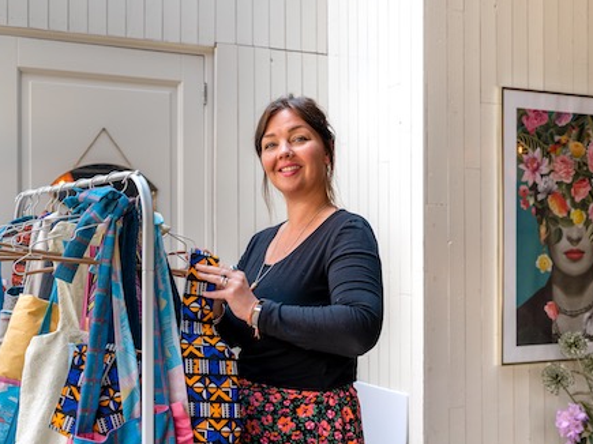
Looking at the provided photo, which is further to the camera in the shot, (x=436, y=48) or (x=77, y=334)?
(x=436, y=48)

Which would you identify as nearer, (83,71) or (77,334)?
(77,334)

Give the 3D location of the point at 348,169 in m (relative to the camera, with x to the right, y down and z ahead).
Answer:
(0.20, -0.20, 2.72)

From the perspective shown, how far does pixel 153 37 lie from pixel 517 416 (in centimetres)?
182

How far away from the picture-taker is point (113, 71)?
244cm

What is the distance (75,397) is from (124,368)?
9 cm

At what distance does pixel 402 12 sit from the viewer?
2.46 meters

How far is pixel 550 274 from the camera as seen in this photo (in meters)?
2.54

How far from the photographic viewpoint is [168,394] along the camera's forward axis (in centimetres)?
124

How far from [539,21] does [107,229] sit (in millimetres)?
1941

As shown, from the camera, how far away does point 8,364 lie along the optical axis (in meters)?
1.41

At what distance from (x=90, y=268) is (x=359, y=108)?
146cm

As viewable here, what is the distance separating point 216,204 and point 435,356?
93 cm

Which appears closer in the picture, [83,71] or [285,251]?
[285,251]

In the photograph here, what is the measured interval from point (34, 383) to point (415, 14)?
5.67ft

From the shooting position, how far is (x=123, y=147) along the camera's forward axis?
2465 mm

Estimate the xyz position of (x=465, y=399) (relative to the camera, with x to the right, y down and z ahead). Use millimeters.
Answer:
(563, 595, 2405)

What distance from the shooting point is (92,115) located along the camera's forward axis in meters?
2.41

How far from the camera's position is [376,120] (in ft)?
8.42

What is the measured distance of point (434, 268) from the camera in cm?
236

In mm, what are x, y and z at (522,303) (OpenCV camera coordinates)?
(779, 280, 2501)
